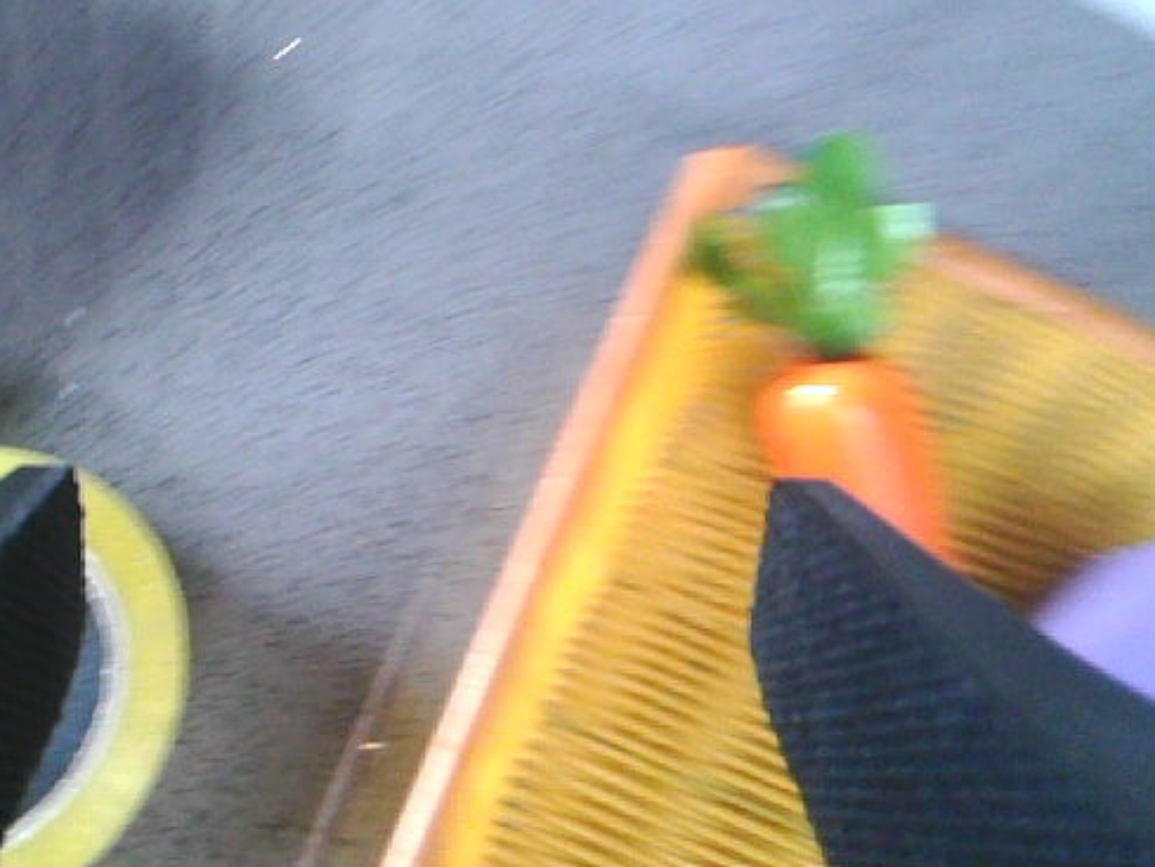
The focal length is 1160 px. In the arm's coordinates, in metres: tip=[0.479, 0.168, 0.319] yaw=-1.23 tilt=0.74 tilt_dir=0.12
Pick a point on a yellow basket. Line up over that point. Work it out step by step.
Yellow basket: pixel (603, 738)
Where the gripper would land: (289, 671)
Offset right in the picture ~ 0.091 m
Offset up in the picture ~ -0.019 m
Picture right, in the arm's axes = (cos(yaw), sin(yaw)) = (cos(-1.23), sin(-1.23)) = (0.334, -0.942)
Picture up, in the arm's axes = (-sin(yaw), cos(yaw)) = (0.942, 0.334)
Move = offset right * picture right + offset up * picture up = 0.091 * (0.334, -0.942) + (-0.019) * (0.942, 0.334) = (0.012, -0.092) m
New position = tip + move = (0.479, 0.168) + (0.012, -0.092) = (0.491, 0.076) m
Distance to move = sqrt(0.012**2 + (-0.092)**2) = 0.093 m
Already lined up (within 0.02 m)? 0.093 >= 0.02, so no
